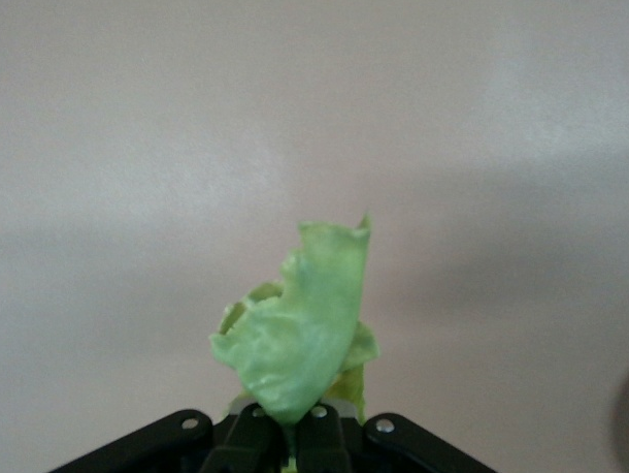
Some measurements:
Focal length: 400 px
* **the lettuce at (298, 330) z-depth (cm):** 12
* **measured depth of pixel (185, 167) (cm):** 36
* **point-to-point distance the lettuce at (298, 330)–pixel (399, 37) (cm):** 30
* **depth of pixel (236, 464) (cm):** 9
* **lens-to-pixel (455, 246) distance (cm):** 35
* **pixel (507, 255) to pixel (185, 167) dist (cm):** 30
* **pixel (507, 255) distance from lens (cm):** 35
